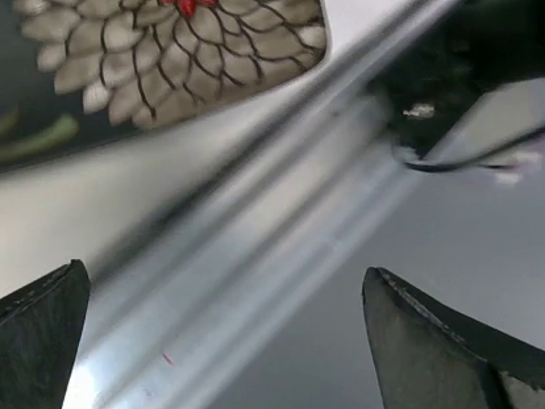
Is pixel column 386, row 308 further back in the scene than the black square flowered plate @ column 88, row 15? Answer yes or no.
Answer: no
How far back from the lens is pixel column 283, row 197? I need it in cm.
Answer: The camera is 30.8 centimeters from pixel column 283, row 197.
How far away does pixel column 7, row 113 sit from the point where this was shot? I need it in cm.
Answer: Its depth is about 19.9 centimeters.
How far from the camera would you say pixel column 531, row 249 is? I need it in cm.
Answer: The camera is 43.9 centimeters from pixel column 531, row 249.
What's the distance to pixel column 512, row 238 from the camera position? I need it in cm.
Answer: Depth: 42.5 centimeters.
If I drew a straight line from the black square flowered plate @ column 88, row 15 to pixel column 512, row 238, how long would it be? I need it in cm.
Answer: I'd say 36.1 centimeters.
